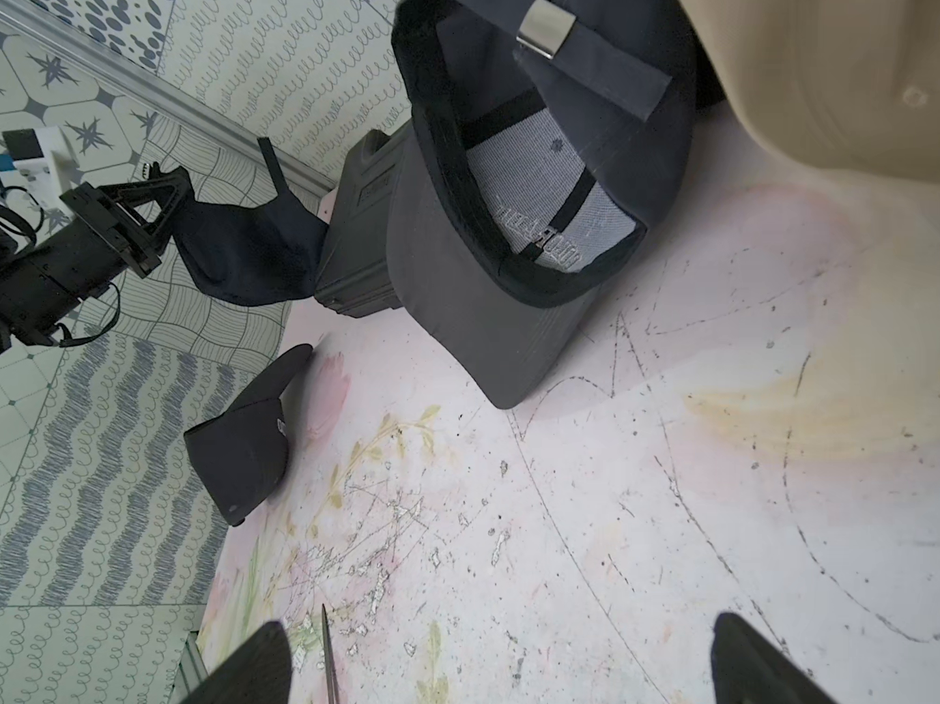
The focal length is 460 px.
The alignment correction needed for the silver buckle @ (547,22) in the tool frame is 21 mm right and 128 mm up.
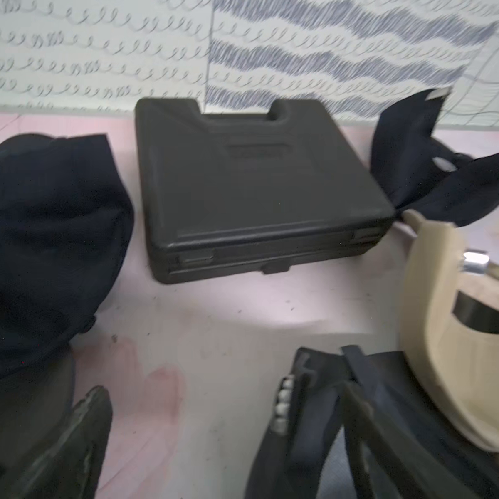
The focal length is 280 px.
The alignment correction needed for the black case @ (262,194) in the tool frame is 32 mm right and 14 mm up.
